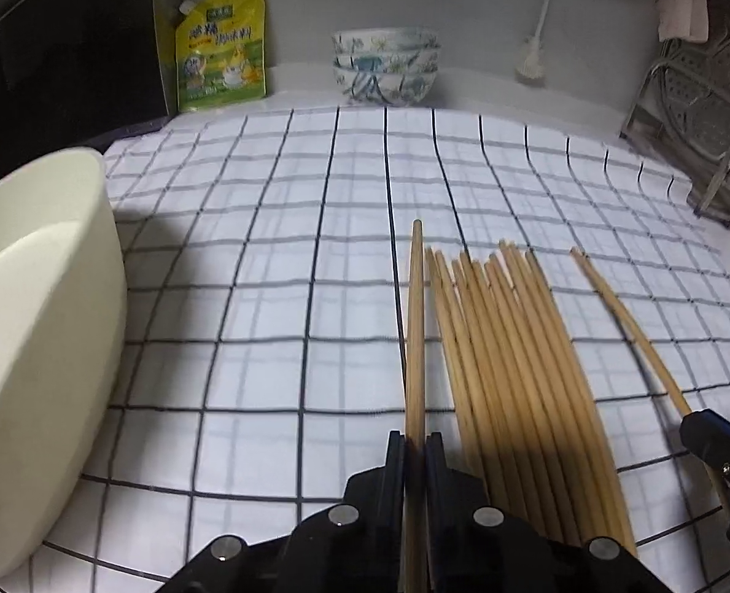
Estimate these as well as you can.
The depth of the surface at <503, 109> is 0.450 m.
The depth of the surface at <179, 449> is 0.140 m.
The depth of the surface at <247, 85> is 0.422 m.
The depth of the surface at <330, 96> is 0.438 m.
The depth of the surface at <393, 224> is 0.245 m.
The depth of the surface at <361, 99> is 0.363 m.
